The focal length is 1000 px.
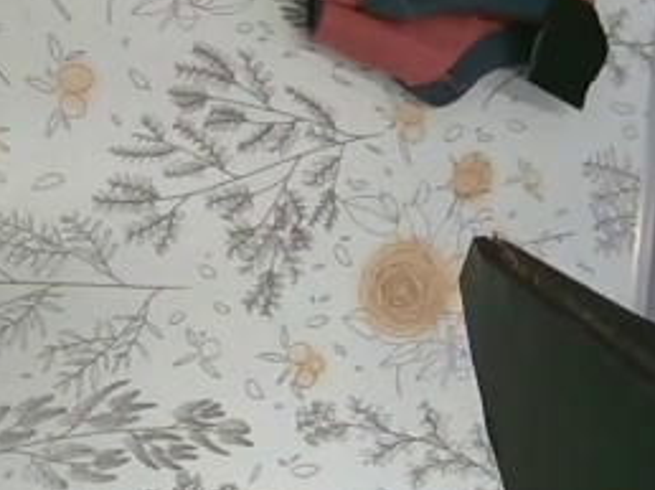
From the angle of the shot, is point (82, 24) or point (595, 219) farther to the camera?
point (595, 219)

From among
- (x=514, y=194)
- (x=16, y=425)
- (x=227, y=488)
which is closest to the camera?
(x=16, y=425)

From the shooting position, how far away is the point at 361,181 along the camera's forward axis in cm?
40.6

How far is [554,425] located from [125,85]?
275 mm

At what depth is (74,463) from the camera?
0.36 metres

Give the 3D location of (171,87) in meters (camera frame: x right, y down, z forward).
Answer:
(-0.059, -0.059, 0.370)

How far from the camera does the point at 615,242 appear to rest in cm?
46.1

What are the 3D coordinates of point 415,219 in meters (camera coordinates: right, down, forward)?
(0.035, -0.011, 0.417)

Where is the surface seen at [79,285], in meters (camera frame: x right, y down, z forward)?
(-0.090, 0.015, 0.359)

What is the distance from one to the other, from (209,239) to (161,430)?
73 millimetres

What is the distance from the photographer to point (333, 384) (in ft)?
1.33

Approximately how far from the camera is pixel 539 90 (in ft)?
1.44

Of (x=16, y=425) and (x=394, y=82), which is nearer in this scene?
(x=16, y=425)

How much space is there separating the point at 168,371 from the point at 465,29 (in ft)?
0.58

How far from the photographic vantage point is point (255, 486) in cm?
39.3

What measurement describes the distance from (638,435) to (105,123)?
291mm

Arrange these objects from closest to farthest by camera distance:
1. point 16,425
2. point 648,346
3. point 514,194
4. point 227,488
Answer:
point 648,346, point 16,425, point 227,488, point 514,194

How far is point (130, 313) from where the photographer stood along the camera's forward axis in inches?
14.49

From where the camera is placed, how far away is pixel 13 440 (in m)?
0.35

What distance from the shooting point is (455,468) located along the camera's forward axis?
1.412 ft

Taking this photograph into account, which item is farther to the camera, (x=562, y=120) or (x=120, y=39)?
(x=562, y=120)

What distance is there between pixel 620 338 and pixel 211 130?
28.5 centimetres

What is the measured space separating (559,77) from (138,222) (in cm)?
18.0
